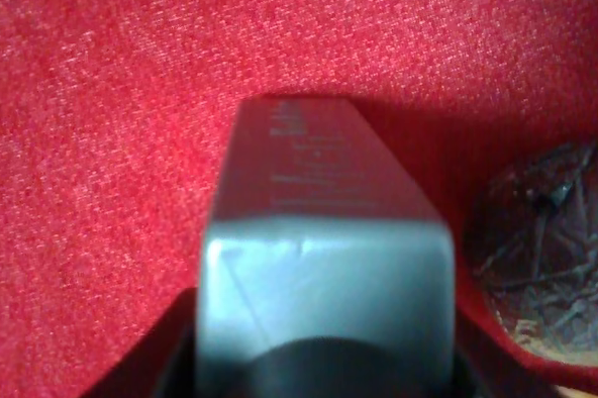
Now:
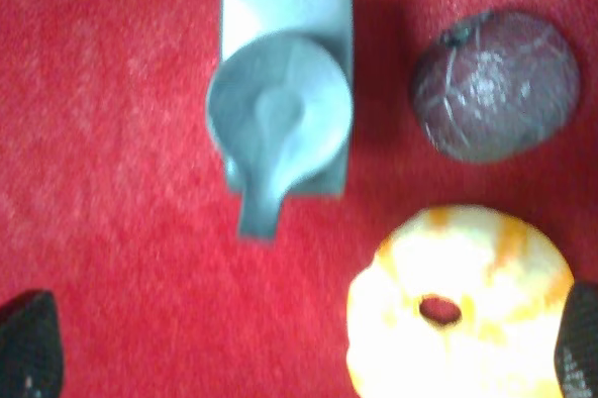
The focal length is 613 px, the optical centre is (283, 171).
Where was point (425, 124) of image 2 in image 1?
[494, 306]
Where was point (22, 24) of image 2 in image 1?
out of view
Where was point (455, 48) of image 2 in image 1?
[545, 213]
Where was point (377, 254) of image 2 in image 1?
out of view
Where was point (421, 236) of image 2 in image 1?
out of view
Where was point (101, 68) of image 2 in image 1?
[35, 194]
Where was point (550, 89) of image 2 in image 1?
out of view
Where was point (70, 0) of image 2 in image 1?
out of view
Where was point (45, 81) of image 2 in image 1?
out of view
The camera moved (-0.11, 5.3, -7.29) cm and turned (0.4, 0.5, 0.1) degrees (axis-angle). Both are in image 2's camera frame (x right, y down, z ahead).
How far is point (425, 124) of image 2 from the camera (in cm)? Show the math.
Match in image 1: (494, 306)
Lens distortion: small
Without the rotation = (494, 306) rotated by (-0.4, -0.5, -0.1) degrees = (489, 310)
Shift in y = 310 - 124 = 186 px
Pixels from centre = 310 - 171 = 139 px
Depth = (focal length * move down - pixels from centre * move ahead) / shift = (613 * 5.3 - 139 * (-7.29)) / 186 = (3248.9 - (-1013.31)) / 186 = 4262.21 / 186 = 22.9 cm
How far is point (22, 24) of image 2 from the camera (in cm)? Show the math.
Match in image 1: out of view, so can't triangulate
Estimated depth ≈ 26.0 cm
